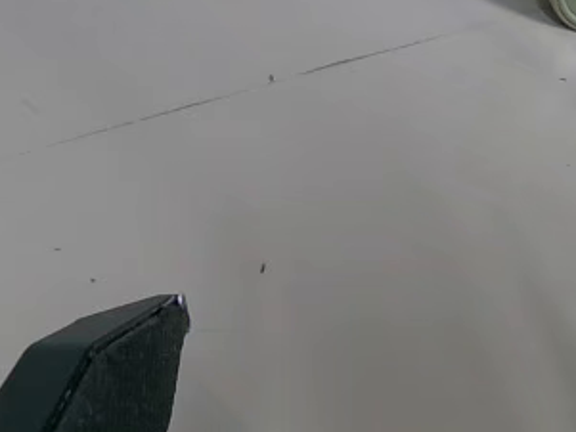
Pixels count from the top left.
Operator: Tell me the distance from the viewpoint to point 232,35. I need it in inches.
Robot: 12.9 in.
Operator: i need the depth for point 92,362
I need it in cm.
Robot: 7.6 cm.
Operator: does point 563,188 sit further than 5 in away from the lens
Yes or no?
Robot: Yes.
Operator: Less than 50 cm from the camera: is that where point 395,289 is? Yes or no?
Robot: Yes.
